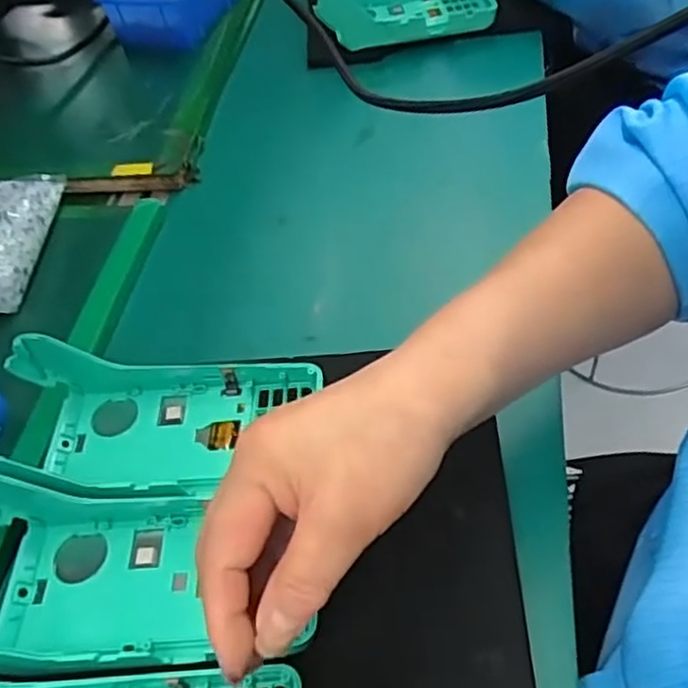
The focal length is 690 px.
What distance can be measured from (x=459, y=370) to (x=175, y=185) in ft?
1.221

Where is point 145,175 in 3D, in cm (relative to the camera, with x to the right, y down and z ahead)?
(-15.5, -13.3, 55.0)

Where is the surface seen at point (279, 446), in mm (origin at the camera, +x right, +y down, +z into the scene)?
(-22, 36, 243)

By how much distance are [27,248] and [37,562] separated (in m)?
0.231

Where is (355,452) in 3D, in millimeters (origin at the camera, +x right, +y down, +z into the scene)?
(4, 37, 237)

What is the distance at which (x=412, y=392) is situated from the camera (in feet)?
0.823

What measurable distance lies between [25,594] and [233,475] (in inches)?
6.97

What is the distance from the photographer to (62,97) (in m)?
0.738

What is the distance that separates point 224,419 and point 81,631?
12.5 centimetres

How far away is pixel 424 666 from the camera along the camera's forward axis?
1.012ft

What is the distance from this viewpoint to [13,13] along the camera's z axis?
0.777 metres

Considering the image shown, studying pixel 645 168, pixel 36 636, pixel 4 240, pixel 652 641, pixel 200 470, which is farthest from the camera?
pixel 4 240

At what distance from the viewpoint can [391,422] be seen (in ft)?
0.801

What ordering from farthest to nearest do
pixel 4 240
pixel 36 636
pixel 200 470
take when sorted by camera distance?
pixel 4 240, pixel 200 470, pixel 36 636

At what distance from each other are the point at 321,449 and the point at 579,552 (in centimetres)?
23.9

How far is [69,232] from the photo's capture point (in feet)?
1.742

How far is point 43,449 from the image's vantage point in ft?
1.307

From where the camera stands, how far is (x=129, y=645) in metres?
0.329

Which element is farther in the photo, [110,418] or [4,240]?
[4,240]

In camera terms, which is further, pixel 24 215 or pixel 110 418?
pixel 24 215

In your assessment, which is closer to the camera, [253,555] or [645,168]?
[253,555]

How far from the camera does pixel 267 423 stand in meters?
0.252

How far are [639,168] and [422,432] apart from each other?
0.552ft
